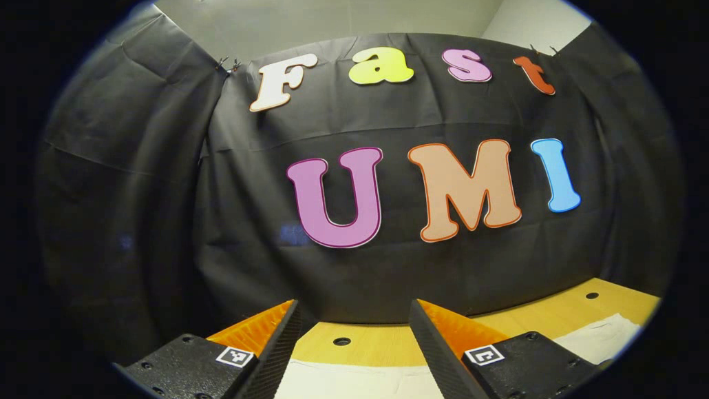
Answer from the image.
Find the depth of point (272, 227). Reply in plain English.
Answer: The depth is 0.67 meters.
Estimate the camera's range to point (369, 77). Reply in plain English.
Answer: Roughly 0.65 meters from the viewpoint.
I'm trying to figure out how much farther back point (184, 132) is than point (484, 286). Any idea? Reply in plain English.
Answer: 0.11 meters behind.
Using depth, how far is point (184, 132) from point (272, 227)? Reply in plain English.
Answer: The distance is about 0.59 meters.
